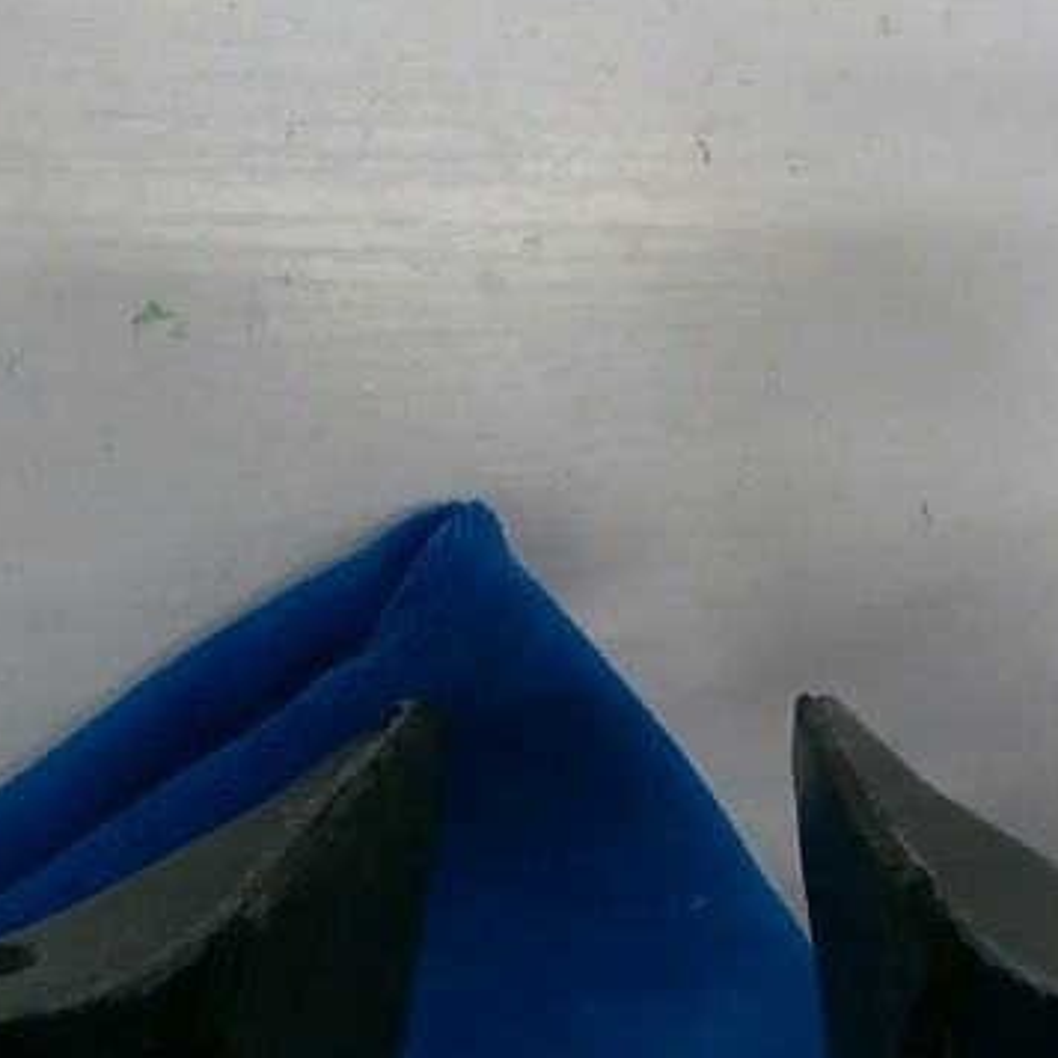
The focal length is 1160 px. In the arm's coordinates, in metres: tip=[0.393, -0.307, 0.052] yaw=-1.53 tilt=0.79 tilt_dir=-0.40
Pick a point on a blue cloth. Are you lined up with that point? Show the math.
Blue cloth: at (616, 1041)
Where the gripper would land, going straight down: (548, 656)
Offset right in the image ~ 0.012 m
Offset up in the image ~ -0.069 m
Image right, in the arm's axes = (cos(yaw), sin(yaw)) = (cos(-1.53), sin(-1.53)) = (0.041, -0.999)
Image up, in the arm's axes = (-sin(yaw), cos(yaw)) = (0.999, 0.041)
Move = offset right * image right + offset up * image up = 0.012 * (0.041, -0.999) + (-0.069) * (0.999, 0.041) = (-0.068, -0.015) m
New position = tip + move = (0.393, -0.307) + (-0.068, -0.015) = (0.325, -0.322) m
Distance to move = sqrt((-0.068)**2 + (-0.015)**2) = 0.070 m
Lined up (within 0.02 m)? 0.070 >= 0.02, so no
